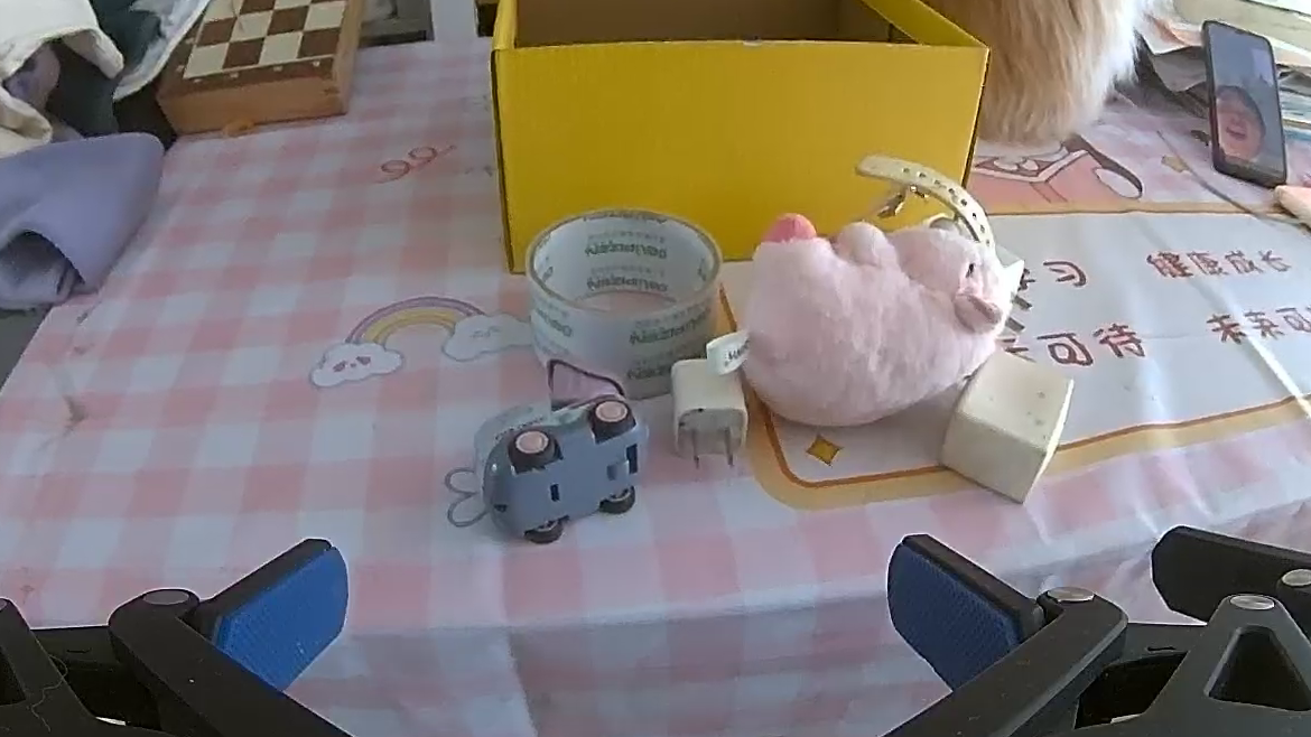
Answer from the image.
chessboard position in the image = (288, 2)
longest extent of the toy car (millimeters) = 59
